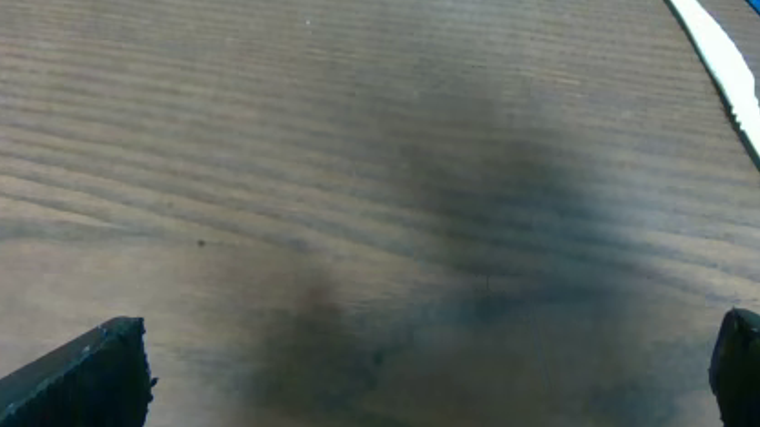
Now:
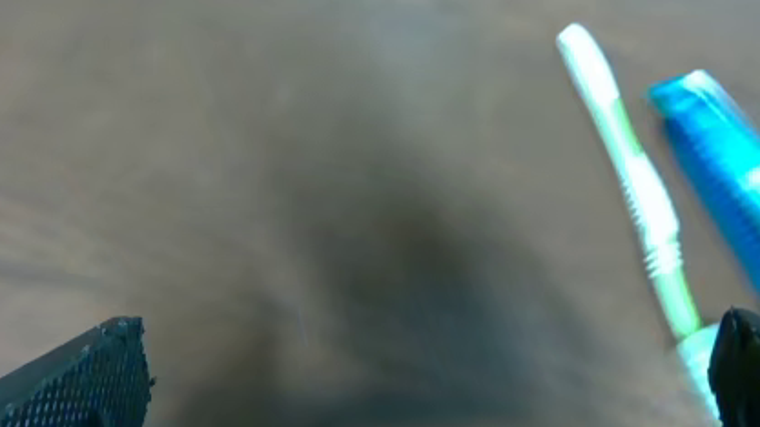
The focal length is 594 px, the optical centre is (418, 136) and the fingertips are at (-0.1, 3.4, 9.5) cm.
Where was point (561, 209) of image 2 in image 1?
[623, 80]
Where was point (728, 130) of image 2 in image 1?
out of view
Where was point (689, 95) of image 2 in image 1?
out of view
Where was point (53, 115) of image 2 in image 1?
[89, 80]
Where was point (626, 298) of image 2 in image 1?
[713, 158]
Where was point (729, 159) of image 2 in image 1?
out of view
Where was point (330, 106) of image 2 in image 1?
[358, 20]
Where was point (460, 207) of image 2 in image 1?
[512, 97]
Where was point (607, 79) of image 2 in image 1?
out of view
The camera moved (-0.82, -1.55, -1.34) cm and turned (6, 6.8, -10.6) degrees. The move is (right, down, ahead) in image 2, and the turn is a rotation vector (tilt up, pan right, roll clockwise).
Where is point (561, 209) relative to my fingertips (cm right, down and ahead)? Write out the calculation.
Same point in image 1: (623, 80)
Lens distortion: small
Without the rotation = (623, 80) rotated by (-6, -6.8, 10.6) degrees = (548, 174)
Disparity in y = 174 - 209 = -35 px
Pixels from centre = 174 - 136 = 38 px
Depth = (focal length * move down - pixels from centre * move ahead) / disparity = (594 * (-1.55) - 38 * (-1.34)) / (-35) = (-920.7 - (-50.92)) / (-35) = -869.78 / (-35) = 24.9 cm
Right of the camera = (x - centre x) * depth / focal length = (561 - 418) * 24.9 / 594 = 6.0 cm
Down from the camera = (y - centre y) * depth / focal length = (209 - 136) * 24.9 / 594 = 3.1 cm
Offset = (right, down, depth) - fingertips = (6.0, 3.1, 24.9) - (-0.1, 3.4, 9.5) = (6.1, -0.3, 15.4) cm
Would closing now pinch that exact spot? no
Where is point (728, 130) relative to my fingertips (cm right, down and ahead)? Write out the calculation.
Same point in image 1: out of view, so can't triangulate
Estimated depth: about 27.0 cm
Right of the camera = (x - centre x) * depth / focal length = (728 - 418) * 27.0 / 594 = 14.1 cm
Down from the camera = (y - centre y) * depth / focal length = (130 - 136) * 27.0 / 594 = -0.3 cm
Offset = (right, down, depth) - fingertips = (14.1, -0.3, 27.0) - (-0.1, 3.4, 9.5) = (14.2, -3.7, 17.5) cm
Would closing now pinch that exact spot? no
